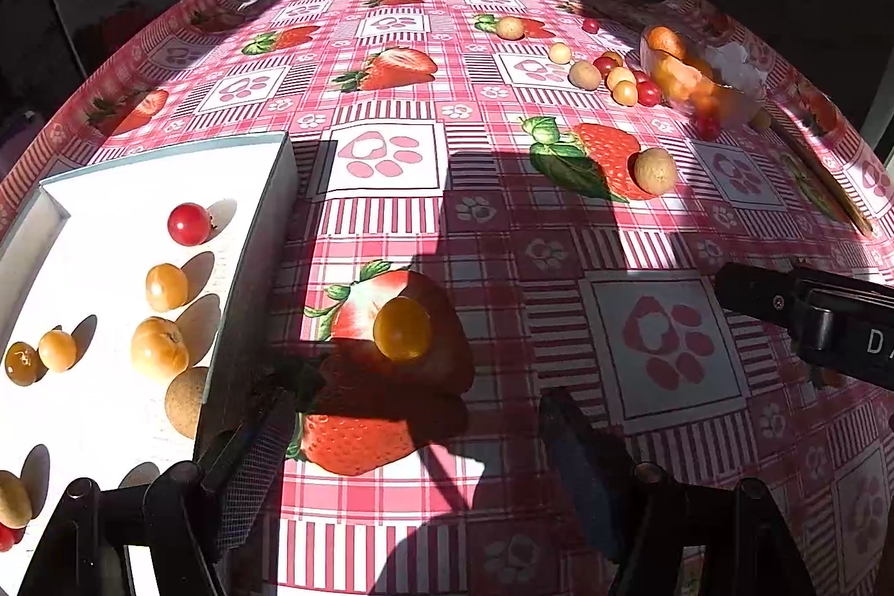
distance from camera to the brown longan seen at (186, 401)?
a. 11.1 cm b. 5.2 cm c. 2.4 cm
a

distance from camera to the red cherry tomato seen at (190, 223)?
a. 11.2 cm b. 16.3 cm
b

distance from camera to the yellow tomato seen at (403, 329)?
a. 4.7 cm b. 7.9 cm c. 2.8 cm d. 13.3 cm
d

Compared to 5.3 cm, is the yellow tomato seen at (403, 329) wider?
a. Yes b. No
b

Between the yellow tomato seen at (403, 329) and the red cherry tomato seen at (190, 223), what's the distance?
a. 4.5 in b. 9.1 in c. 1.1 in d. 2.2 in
a

